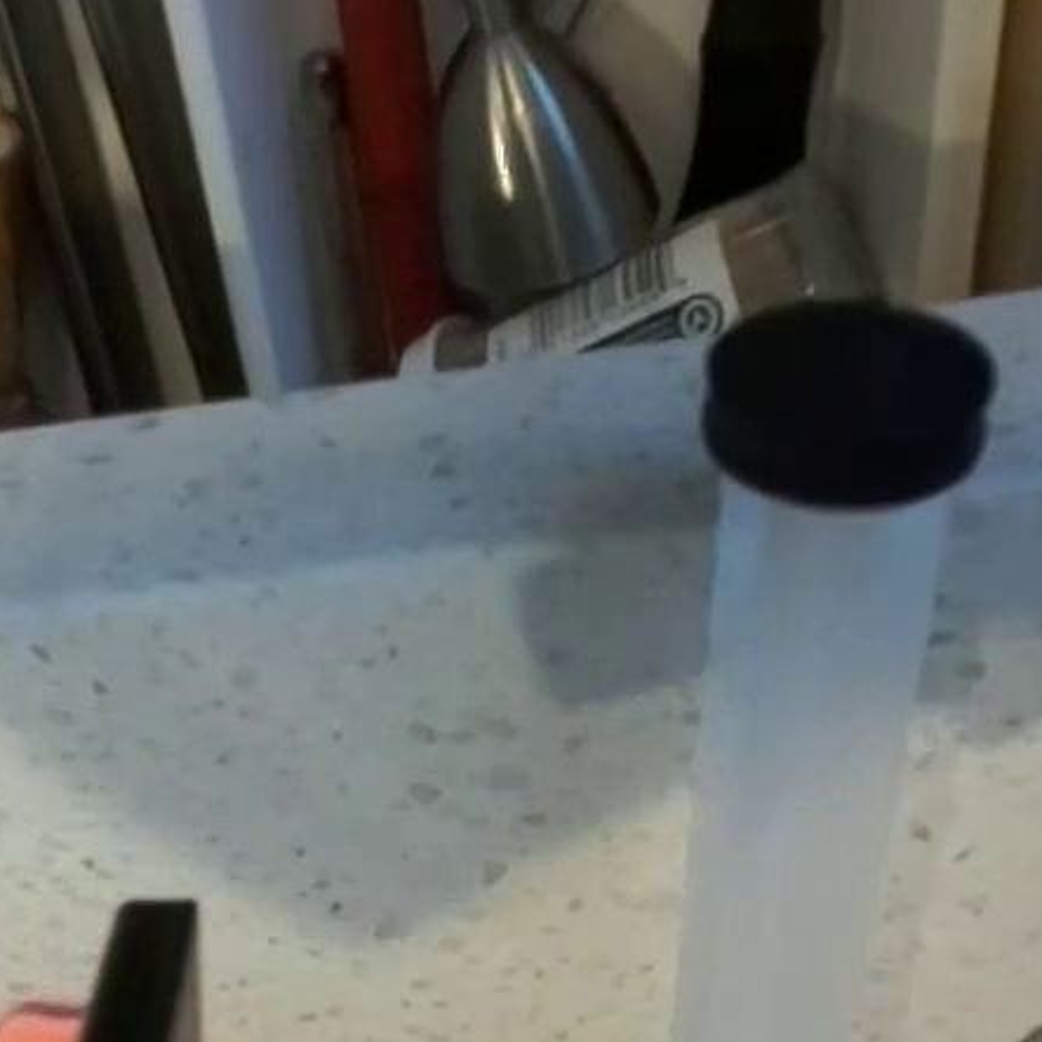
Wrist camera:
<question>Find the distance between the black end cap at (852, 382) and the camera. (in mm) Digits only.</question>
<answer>170</answer>
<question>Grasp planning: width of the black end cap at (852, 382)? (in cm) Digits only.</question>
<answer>2.6</answer>
